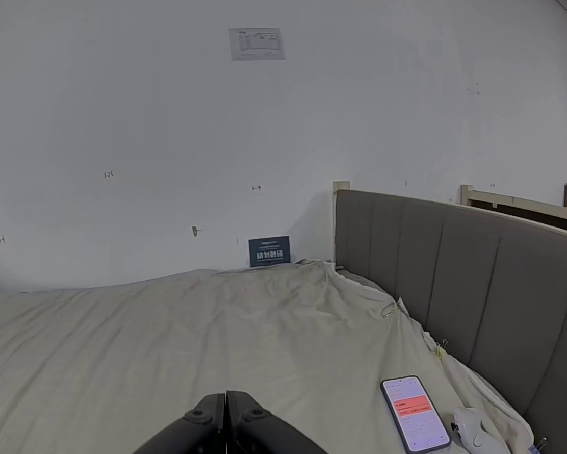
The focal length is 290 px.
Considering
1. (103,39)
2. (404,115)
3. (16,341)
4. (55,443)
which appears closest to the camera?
(55,443)

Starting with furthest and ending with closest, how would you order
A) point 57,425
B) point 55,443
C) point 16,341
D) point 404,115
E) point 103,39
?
1. point 404,115
2. point 103,39
3. point 16,341
4. point 57,425
5. point 55,443

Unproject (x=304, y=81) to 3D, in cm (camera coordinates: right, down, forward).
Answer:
(11.1, -63.5, 118.2)

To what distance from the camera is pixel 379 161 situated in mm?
1318

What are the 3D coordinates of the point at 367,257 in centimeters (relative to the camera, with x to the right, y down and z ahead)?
(27.1, 9.0, 90.6)

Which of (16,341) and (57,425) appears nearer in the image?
(57,425)

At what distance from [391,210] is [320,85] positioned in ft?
2.376

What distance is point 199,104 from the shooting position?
3.586ft

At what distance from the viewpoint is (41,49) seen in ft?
2.786

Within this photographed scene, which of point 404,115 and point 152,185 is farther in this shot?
point 404,115

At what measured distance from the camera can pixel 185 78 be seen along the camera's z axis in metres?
1.060

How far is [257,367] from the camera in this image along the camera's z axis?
20.74 inches

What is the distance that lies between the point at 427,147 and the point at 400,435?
1.372 meters

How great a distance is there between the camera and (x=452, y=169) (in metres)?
1.431

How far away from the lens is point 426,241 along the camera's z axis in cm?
62.6

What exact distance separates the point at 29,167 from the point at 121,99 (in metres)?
0.516

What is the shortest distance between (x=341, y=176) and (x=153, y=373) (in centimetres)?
108.0

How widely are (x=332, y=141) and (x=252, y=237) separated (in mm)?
549

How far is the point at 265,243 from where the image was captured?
4.081 ft

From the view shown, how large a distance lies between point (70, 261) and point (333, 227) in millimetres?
1195

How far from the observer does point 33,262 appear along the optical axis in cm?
98.1

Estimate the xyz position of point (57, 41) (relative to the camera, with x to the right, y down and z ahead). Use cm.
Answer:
(-94.1, -90.2, 86.8)
